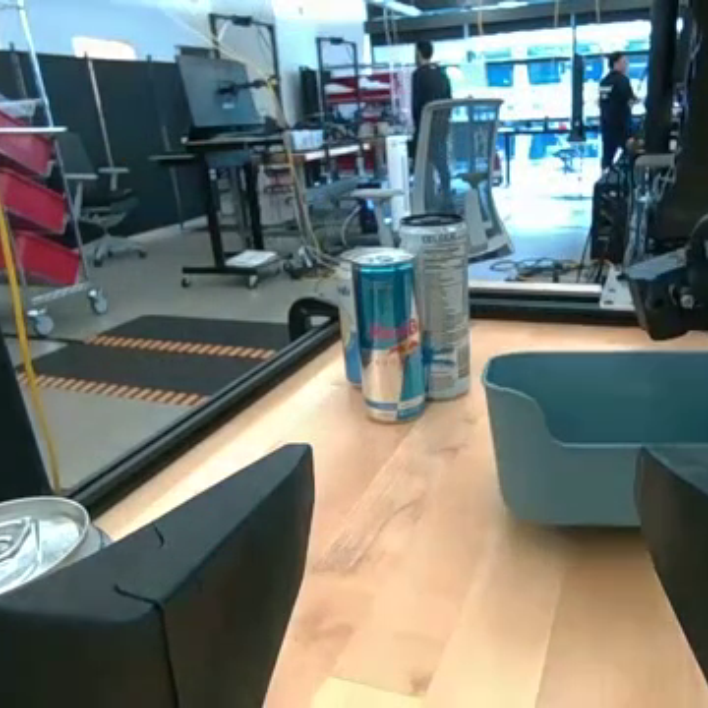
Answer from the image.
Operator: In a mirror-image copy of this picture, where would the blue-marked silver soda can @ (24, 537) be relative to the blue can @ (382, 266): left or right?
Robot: right
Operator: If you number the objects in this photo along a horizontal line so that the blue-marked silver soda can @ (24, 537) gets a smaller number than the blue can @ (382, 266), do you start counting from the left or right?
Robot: left
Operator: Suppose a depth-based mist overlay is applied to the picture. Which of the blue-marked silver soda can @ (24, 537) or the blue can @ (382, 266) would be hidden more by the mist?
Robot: the blue can
